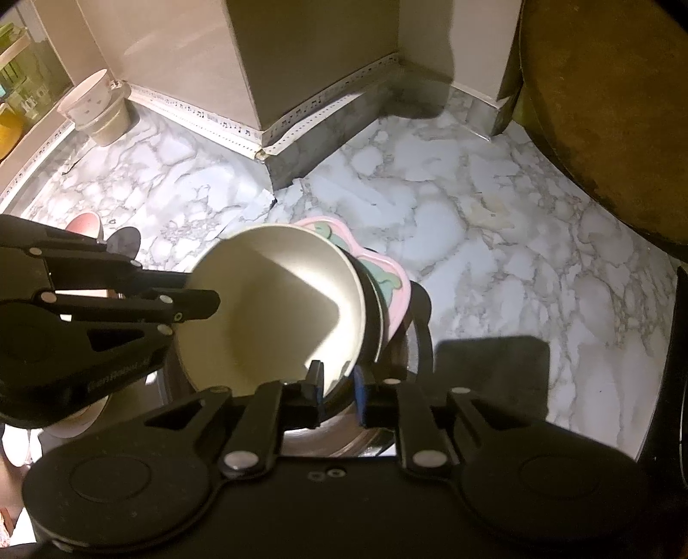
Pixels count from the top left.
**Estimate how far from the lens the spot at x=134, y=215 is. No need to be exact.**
Estimated at 14 in.

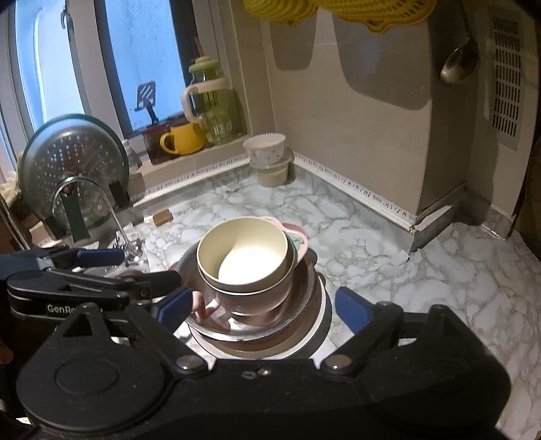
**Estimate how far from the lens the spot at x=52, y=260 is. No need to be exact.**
Estimated at 6 in.

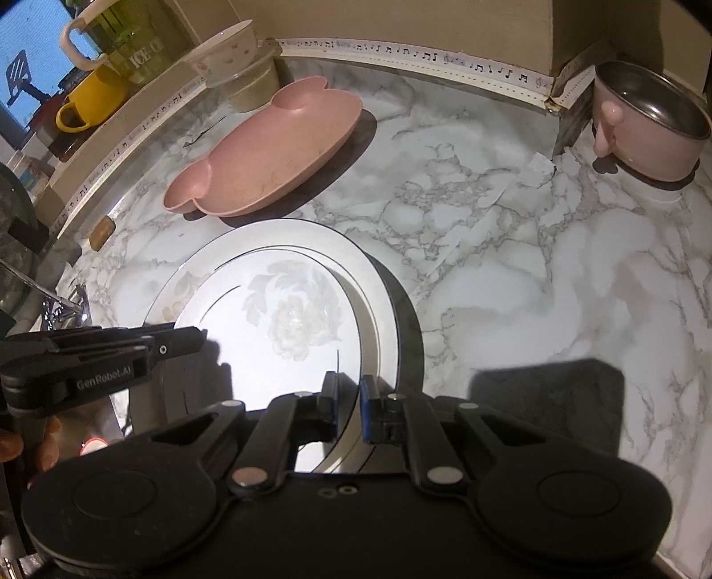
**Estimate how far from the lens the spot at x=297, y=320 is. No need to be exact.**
Estimated at 7 in.

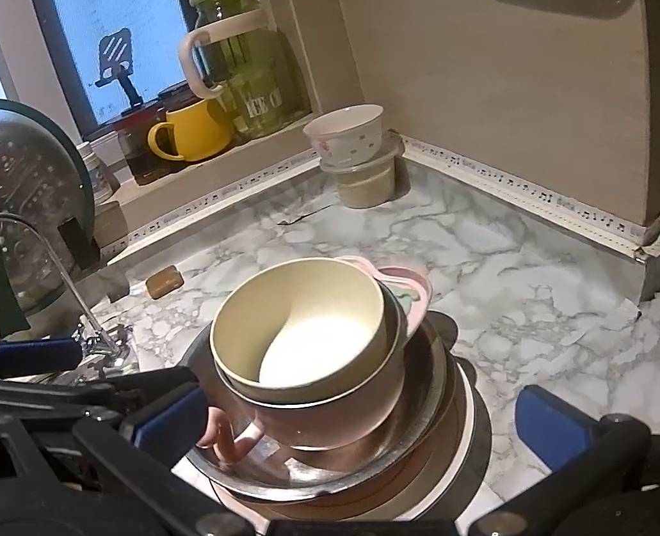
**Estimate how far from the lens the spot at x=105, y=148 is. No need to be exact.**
Estimated at 26 in.

